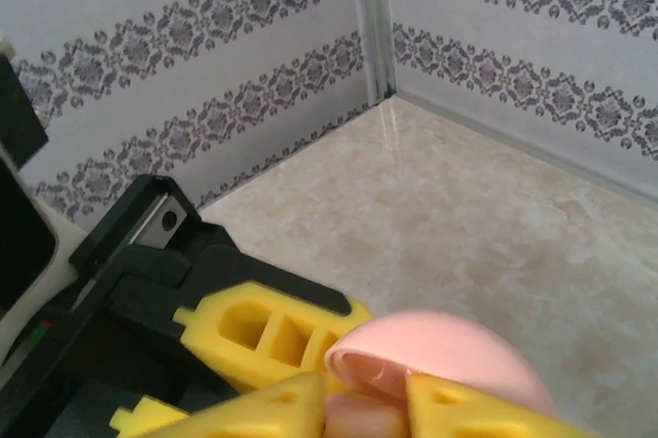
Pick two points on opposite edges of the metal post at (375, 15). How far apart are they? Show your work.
Real span: about 5.2 cm
Edge pixels: (357, 18), (389, 13)
Span in pixels = sqrt((389 - 357)^2 + (18 - 13)^2) = 32 px
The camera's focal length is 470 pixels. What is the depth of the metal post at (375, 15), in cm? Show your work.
Distance from the camera = focal length * real span / span in pixels = 470 * 5.2 / 32 = 76.4 cm
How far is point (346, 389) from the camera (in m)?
0.097
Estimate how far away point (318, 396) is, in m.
0.080
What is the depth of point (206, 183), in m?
0.716
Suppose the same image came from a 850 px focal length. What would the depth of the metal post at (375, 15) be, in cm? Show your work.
Distance from the camera = focal length * real span / span in pixels = 850 * 5.2 / 32 = 138.1 cm
